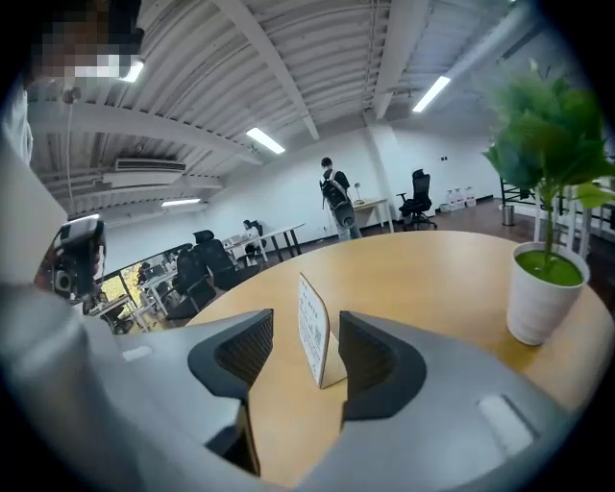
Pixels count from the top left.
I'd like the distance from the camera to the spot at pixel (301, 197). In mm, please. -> The distance between the lens and the spot at pixel (301, 197) is 4147 mm.
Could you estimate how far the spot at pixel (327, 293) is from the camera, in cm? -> The camera sees the spot at pixel (327, 293) at a depth of 38.1 cm.
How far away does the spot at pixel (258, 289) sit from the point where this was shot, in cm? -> The spot at pixel (258, 289) appears at a camera distance of 53.2 cm.
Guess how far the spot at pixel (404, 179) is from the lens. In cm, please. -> The spot at pixel (404, 179) appears at a camera distance of 310.1 cm.
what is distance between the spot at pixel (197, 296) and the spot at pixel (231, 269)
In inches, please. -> Straight-line distance, the spot at pixel (197, 296) to the spot at pixel (231, 269): 21.8 in.
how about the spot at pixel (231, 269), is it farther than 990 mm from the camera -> Yes
